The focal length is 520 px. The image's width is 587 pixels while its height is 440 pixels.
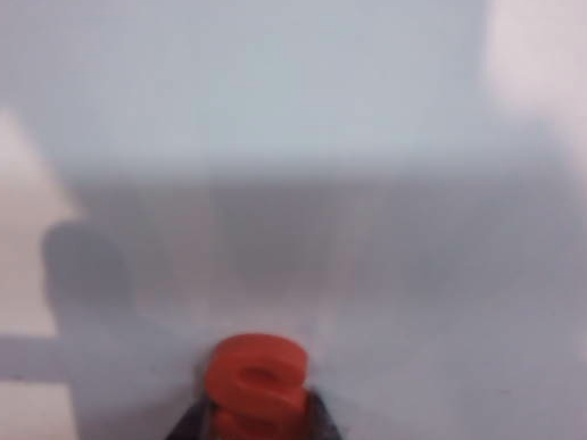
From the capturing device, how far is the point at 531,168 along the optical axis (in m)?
0.081

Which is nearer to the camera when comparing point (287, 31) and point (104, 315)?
point (287, 31)

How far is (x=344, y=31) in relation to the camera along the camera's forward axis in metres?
0.076

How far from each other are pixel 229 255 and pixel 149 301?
0.018 metres

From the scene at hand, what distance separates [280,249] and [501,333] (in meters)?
0.043

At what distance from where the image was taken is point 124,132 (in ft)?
0.276

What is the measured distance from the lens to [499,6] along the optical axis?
73 mm

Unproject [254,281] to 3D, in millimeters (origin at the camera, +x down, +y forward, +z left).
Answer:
(11, 93, 7)

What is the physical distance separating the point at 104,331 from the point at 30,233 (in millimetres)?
22

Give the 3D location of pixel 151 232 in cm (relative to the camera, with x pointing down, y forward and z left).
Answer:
(0.2, 9.1, 2.5)

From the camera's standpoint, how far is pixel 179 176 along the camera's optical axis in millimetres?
87

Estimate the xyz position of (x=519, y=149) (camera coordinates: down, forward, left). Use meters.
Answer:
(-0.011, 0.080, -0.035)

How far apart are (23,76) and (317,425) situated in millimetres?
73

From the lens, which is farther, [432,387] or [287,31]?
[432,387]

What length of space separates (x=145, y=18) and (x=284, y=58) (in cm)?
2.2

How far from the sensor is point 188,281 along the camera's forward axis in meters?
0.094

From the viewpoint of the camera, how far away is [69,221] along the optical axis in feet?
0.299

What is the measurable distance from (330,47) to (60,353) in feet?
0.251

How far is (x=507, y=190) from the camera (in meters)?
0.083

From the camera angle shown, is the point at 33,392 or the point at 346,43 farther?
the point at 33,392

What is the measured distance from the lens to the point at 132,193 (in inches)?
3.48
